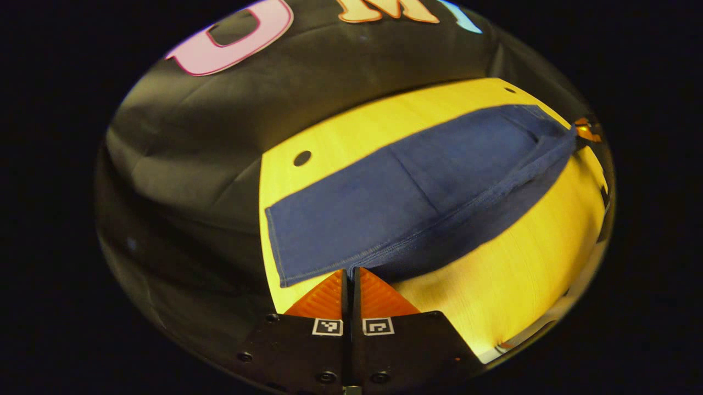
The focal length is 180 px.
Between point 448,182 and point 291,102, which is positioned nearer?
point 448,182

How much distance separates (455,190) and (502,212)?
0.311 feet

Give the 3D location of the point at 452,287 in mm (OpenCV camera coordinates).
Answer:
(142, 137, 189)

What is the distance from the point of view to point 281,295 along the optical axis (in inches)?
10.11

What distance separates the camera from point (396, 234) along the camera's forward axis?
0.252 m

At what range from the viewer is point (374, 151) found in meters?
0.350

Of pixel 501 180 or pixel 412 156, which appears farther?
pixel 412 156

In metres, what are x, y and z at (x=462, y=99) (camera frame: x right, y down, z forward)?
(0.335, -0.349, 0.362)

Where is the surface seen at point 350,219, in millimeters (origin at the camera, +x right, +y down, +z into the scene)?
(-1, 34, 294)

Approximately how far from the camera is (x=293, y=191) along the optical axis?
0.375 meters

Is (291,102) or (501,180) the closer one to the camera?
(501,180)

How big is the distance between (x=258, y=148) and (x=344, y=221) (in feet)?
1.290

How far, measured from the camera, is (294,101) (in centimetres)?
37.6

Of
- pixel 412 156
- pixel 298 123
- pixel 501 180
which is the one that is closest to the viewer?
pixel 501 180

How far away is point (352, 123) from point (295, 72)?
0.738 ft

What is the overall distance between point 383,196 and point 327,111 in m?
0.343

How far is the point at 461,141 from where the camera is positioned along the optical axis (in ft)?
0.955

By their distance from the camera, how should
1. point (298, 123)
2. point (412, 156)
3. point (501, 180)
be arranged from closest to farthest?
1. point (501, 180)
2. point (412, 156)
3. point (298, 123)

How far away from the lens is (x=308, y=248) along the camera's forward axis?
11.39 inches

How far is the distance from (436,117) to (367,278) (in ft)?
1.430

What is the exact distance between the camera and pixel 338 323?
0.213 feet

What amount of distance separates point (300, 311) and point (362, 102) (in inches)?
21.67

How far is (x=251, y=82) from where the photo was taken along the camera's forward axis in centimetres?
27.6
